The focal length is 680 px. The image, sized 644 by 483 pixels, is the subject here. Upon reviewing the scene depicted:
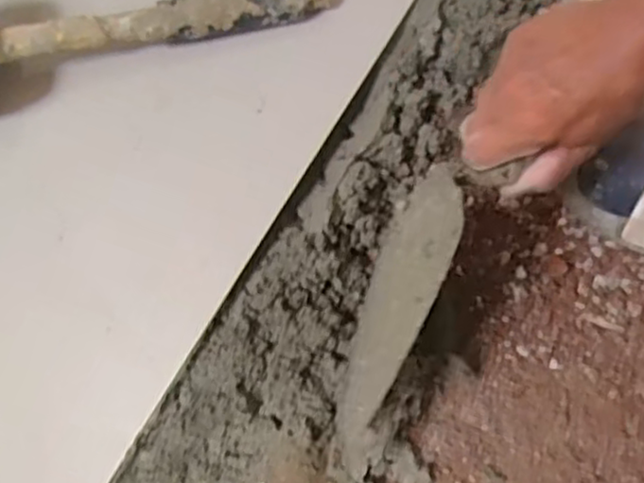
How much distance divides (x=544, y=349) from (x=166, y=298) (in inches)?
10.32

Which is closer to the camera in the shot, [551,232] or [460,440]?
[460,440]

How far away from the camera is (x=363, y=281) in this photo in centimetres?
48.2

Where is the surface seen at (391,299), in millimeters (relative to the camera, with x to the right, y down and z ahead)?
(41, 34, 410)

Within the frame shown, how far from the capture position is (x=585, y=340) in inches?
19.29

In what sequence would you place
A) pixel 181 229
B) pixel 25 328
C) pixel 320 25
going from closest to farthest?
pixel 25 328
pixel 181 229
pixel 320 25

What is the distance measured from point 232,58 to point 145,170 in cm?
11.3

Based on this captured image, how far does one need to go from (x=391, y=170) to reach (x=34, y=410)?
29.2 centimetres

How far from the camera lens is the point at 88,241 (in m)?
0.457

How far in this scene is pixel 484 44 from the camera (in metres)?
0.548

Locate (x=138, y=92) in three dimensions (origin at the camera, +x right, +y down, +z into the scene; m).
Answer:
(-0.135, -0.110, 0.494)

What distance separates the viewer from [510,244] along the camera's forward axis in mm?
511

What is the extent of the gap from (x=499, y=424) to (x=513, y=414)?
12 millimetres

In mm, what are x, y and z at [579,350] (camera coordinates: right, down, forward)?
(178, 75, 486)

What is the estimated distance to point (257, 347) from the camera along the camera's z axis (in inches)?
17.80

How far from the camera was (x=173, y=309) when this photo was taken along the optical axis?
0.458 m

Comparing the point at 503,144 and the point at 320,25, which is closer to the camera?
the point at 503,144

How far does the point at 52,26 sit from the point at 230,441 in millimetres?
307

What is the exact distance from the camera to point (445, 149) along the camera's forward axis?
0.528 metres

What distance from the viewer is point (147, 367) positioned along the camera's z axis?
435 mm

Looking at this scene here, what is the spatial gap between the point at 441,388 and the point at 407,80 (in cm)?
23.1

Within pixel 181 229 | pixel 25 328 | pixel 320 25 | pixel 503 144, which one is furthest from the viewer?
pixel 320 25
